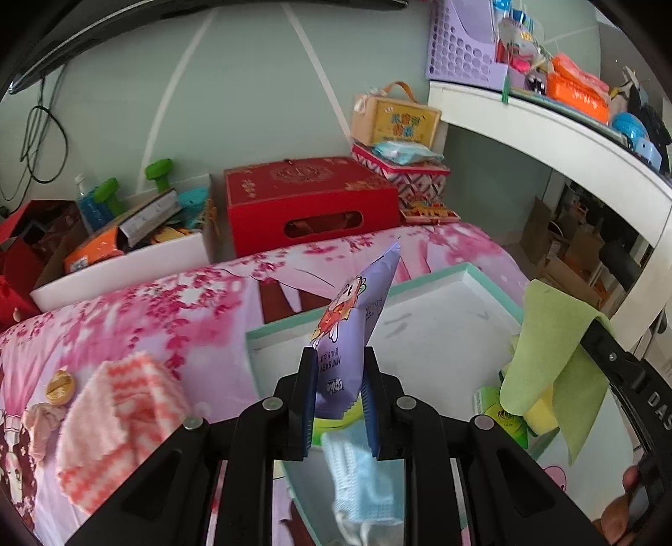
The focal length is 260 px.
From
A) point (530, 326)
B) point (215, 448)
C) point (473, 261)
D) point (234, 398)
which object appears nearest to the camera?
point (215, 448)

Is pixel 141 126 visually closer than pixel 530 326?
No

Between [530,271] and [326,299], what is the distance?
1.440 m

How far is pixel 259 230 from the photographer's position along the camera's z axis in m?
0.413

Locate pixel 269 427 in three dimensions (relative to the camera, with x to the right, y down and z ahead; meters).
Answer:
(-0.019, 0.041, 0.067)

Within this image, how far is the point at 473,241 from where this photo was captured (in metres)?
0.405

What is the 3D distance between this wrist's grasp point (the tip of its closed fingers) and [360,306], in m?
0.036

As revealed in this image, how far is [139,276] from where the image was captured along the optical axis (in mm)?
315

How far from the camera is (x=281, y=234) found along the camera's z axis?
431 mm

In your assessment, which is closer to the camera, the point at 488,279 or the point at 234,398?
the point at 234,398

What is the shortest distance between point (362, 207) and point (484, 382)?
0.370m

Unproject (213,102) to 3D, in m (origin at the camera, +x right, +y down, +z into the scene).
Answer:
(-0.280, -0.429, 0.428)

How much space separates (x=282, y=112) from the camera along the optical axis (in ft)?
1.679

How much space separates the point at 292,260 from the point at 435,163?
0.470 meters

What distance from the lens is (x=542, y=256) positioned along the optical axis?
3.831 ft

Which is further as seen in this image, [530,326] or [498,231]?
[498,231]

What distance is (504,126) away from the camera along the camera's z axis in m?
0.380

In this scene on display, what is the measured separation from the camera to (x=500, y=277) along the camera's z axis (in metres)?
0.342

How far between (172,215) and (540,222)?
1.695m

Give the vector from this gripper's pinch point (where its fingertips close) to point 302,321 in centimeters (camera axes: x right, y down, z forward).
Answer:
(-3.1, -0.4, 11.9)

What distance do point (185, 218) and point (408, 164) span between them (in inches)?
19.67

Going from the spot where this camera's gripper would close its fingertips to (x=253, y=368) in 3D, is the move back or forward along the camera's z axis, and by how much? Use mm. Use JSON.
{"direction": "forward", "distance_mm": 82}

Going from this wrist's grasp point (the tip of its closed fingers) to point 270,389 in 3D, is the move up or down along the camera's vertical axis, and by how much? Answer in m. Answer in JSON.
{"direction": "down", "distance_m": 0.055}

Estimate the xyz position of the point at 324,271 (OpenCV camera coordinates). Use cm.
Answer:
(-1.4, -2.3, 33.4)

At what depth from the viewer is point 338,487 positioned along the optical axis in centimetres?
13.2

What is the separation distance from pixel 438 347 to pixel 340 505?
0.601 ft

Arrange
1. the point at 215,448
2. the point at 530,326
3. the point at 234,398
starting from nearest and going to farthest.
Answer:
1. the point at 215,448
2. the point at 530,326
3. the point at 234,398
